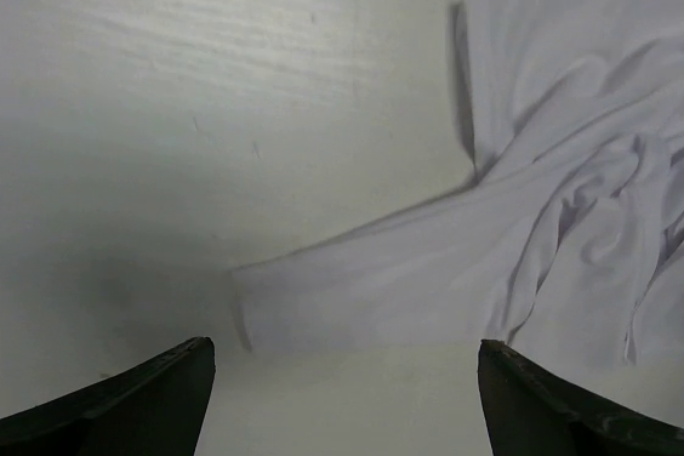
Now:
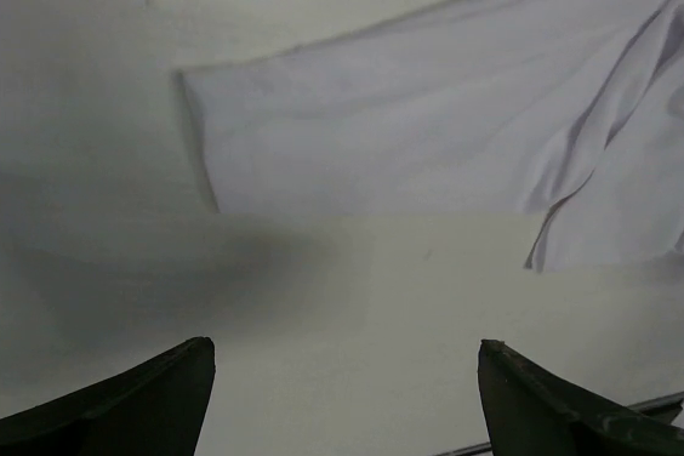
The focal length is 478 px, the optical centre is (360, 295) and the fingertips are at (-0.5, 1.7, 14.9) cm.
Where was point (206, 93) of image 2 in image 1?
[245, 281]
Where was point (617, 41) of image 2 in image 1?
[523, 224]
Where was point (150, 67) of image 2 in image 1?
[211, 270]
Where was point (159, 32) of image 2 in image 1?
[217, 251]
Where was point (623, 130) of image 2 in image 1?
[548, 278]
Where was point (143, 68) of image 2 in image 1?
[208, 271]
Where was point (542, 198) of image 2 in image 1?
[496, 329]
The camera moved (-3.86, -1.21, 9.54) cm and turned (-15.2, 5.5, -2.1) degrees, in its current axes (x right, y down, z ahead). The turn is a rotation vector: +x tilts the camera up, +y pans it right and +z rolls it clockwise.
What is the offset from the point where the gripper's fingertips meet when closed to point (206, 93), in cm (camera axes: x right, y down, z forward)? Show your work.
Match in image 1: (245, 281)
Lens distortion: small
Without the rotation = (245, 281) rotated by (15.2, -5.5, 2.1) degrees = (191, 142)
Disparity in y = 142 - 93 = 49 px
Pixels from centre = 142 - 295 = -153 px
Depth = (focal length · move down - pixels from centre · move ahead) / disparity = (478 · (-1.21) - (-153) · 9.54) / 49 = (-578.38 - (-1459.62)) / 49 = 881.24 / 49 = 18.0 cm
Right of the camera = (x - centre x) · depth / focal length = (206 - 360) · 18.0 / 478 = -5.8 cm
Down from the camera = (y - centre y) · depth / focal length = (93 - 295) · 18.0 / 478 = -7.6 cm
From the fingertips = (right, down, depth) - fingertips = (-5.8, -7.6, 18.0) - (-0.5, 1.7, 14.9) = (-5.3, -9.3, 3.1) cm
Between the fingers? no
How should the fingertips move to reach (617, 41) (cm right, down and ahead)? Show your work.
Match in image 1: (523, 224)
Lens distortion: small
Without the rotation = (523, 224) rotated by (15.2, -5.5, 2.1) degrees = (488, 96)
Disparity in x = 488 - 617 = -129 px
Pixels from centre = 488 - 360 = 128 px
Depth = (focal length · move right - pixels from centre · move ahead) / disparity = (478 · (-3.86) - 128 · 9.54) / (-129) = (-1845.08 - 1221.12) / (-129) = -3066.2 / (-129) = 23.8 cm
Right of the camera ≈ 13.0 cm
Down from the camera ≈ -12.8 cm
From the fingertips = (right, down, depth) - fingertips = (13.0, -12.8, 23.8) - (-0.5, 1.7, 14.9) = (13.5, -14.5, 8.9) cm
Between the fingers? no
